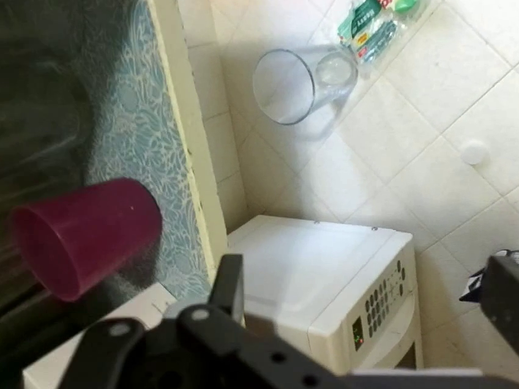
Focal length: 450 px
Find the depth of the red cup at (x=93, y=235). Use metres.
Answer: Estimated at 0.303 m.
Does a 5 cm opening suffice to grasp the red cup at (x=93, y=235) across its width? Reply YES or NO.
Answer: NO.
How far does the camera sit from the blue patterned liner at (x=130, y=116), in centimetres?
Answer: Looks like 32.6 cm.
